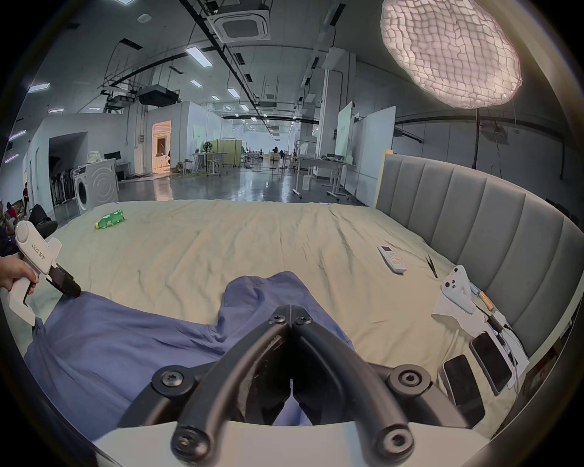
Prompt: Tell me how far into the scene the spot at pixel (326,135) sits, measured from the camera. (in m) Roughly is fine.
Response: 5.02

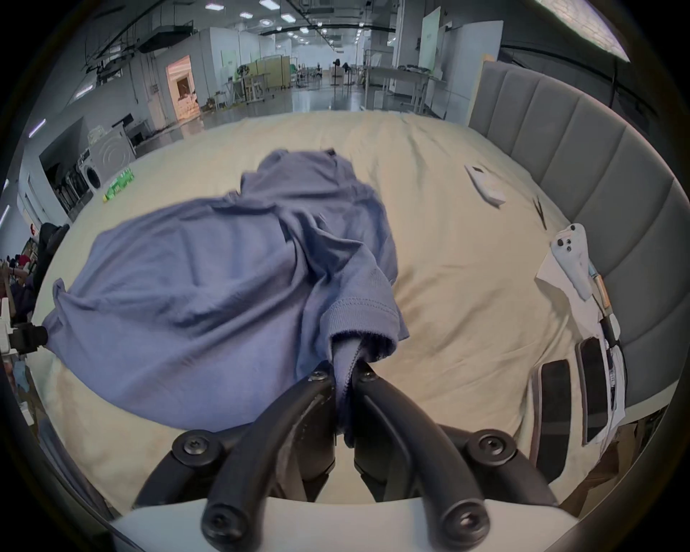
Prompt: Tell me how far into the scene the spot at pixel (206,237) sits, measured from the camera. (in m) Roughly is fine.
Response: 0.22

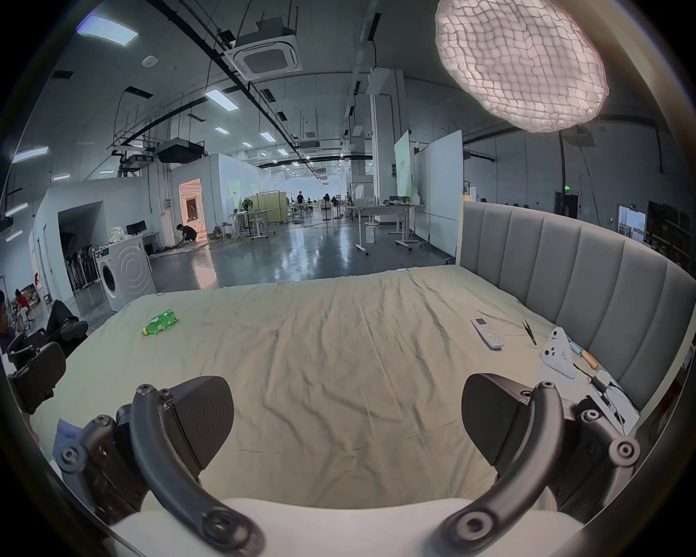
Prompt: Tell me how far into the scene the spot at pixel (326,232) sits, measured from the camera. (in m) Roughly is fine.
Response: 5.10

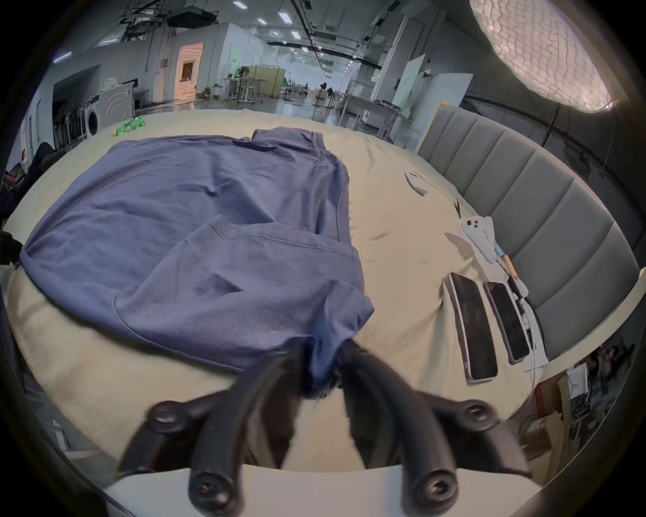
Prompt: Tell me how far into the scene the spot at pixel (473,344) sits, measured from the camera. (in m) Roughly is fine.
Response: 0.18

